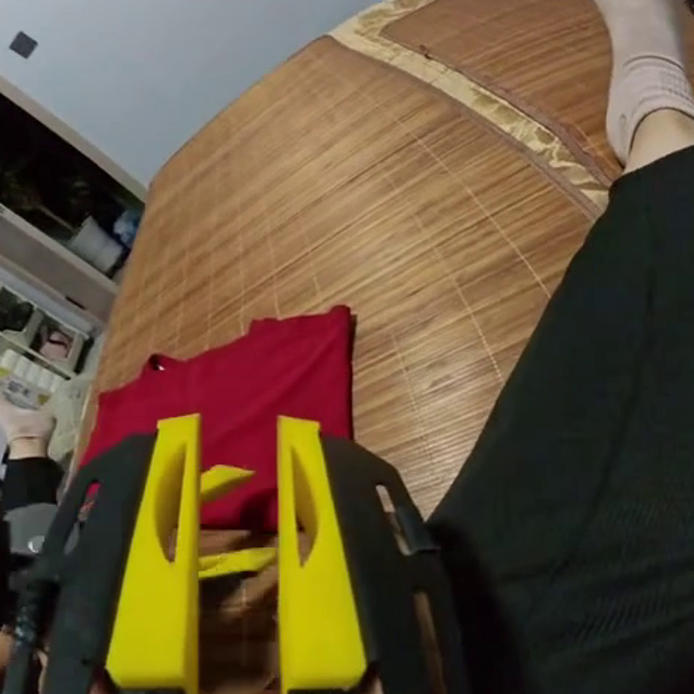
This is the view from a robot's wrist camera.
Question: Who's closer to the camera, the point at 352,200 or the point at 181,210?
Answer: point at 352,200

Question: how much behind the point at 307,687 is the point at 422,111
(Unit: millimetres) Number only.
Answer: 463

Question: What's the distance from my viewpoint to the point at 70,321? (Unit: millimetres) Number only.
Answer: 2126

